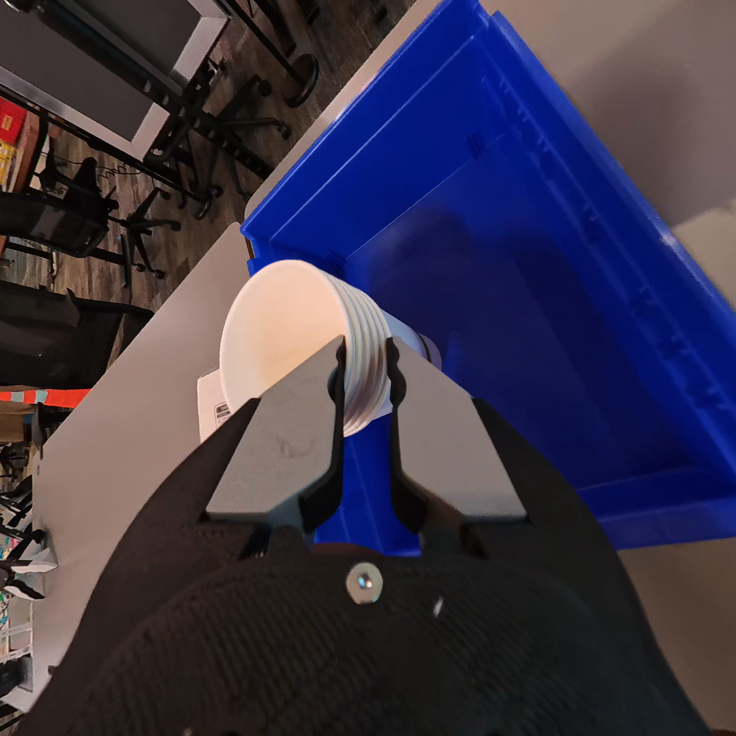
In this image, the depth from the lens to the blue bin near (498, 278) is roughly 24 cm.
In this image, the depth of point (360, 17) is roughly 139 cm.
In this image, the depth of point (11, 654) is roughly 102 cm.
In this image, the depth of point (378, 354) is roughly 14 cm.
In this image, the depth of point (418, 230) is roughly 28 cm.
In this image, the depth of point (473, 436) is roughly 8 cm.
